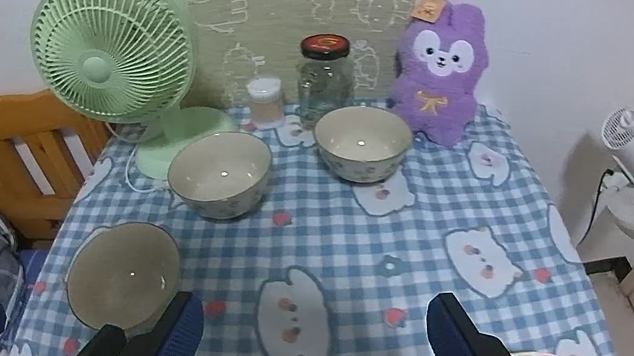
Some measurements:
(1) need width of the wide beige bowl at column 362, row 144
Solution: 0.118 metres
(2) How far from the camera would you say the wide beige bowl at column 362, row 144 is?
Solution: 0.505 metres
